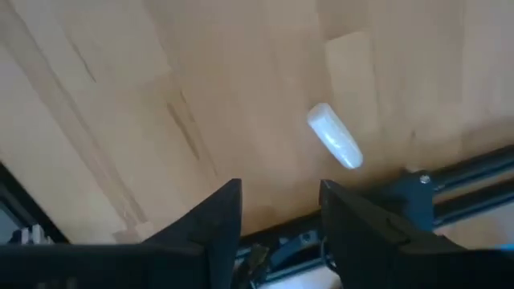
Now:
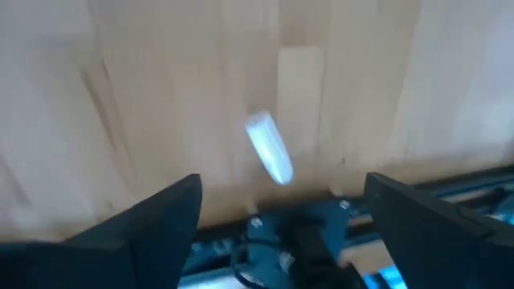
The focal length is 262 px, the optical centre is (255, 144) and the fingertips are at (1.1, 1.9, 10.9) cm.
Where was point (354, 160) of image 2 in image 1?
[425, 133]
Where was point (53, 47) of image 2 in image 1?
[143, 89]
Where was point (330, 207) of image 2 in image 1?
[409, 185]
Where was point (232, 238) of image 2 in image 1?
[317, 228]
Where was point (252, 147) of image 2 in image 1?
[318, 139]
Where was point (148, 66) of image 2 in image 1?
[215, 86]
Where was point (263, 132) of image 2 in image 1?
[325, 122]
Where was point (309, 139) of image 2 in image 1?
[373, 120]
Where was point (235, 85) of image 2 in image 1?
[291, 85]
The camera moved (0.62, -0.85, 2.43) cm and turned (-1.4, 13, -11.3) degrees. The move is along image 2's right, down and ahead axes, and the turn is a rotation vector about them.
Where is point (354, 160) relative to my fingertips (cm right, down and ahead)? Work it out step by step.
Match in image 1: (425, 133)
Lens distortion: small
Corrected for the turn = (425, 133) rotated by (1.4, -13, 11.3) degrees = (350, 153)
Shift in y = 153 - 160 = -7 px, too small to triangulate
Depth by eye ≈ 30.6 cm
Right of the camera = (x - centre x) * depth / focal length = (354 - 255) * 30.6 / 262 = 11.6 cm
Down from the camera = (y - centre y) * depth / focal length = (160 - 144) * 30.6 / 262 = 1.9 cm
Offset = (right, down, depth) - fingertips = (11.6, 1.9, 30.6) - (1.1, 1.9, 10.9) = (10.5, 0.0, 19.7) cm
Between the fingers? no
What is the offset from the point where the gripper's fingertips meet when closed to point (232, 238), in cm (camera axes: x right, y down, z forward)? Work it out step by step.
Match in image 1: (317, 228)
Lens distortion: small
Corrected for the turn = (317, 228) rotated by (1.4, -13, 11.3) degrees = (240, 224)
Shift in y = 224 - 238 = -14 px
Pixels from centre = 224 - 144 = 80 px
Depth = (focal length * move down - pixels from centre * move ahead) / shift = (262 * (-0.85) - 80 * 2.43) / (-14) = (-222.7 - 194.4) / (-14) = -417.1 / (-14) = 29.8 cm
Right of the camera = (x - centre x) * depth / focal length = (232 - 255) * 29.8 / 262 = -2.6 cm
Down from the camera = (y - centre y) * depth / focal length = (238 - 144) * 29.8 / 262 = 10.7 cm
Offset = (right, down, depth) - fingertips = (-2.6, 10.7, 29.8) - (1.1, 1.9, 10.9) = (-3.7, 8.8, 18.9) cm
Between the fingers? no
